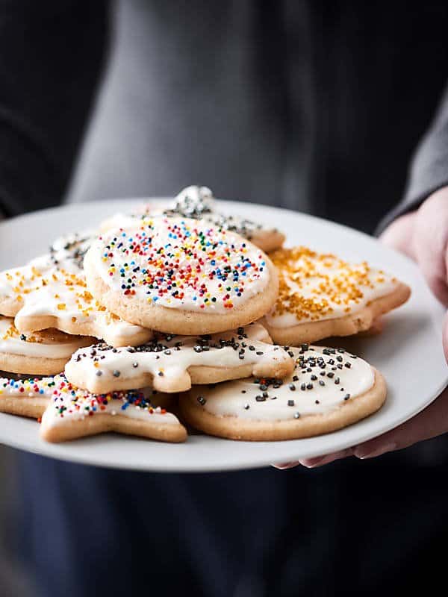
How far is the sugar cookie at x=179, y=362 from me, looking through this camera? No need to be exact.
roughly 411 mm
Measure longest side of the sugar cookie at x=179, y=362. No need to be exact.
roughly 87 mm
